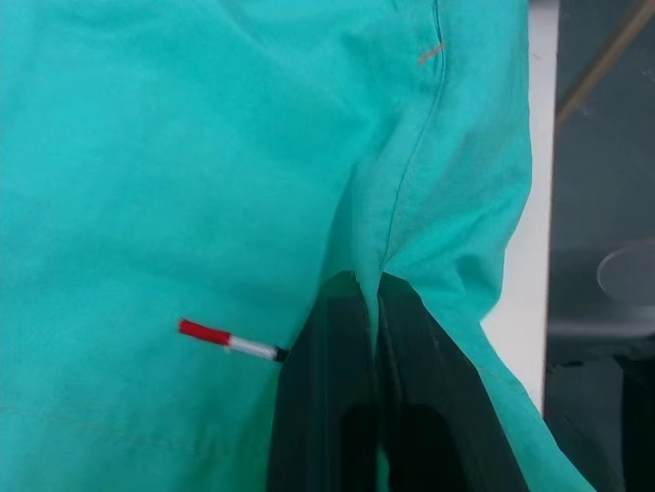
(1) How distant is the spot at pixel 172,188 from the cloth at 256,154? I need it in inches. Number only.
Solution: 1.0
(2) What distance separates the cloth at 256,154 from the camera? I need it in inches. Number only.
Solution: 4.8
(3) Depth of the spot at pixel 272,279 from the viewer? I need it in inches. Number only.
Solution: 4.3
(4) So how far away from us is the spot at pixel 179,154 in this picture? I need it in inches. Number only.
Solution: 4.8
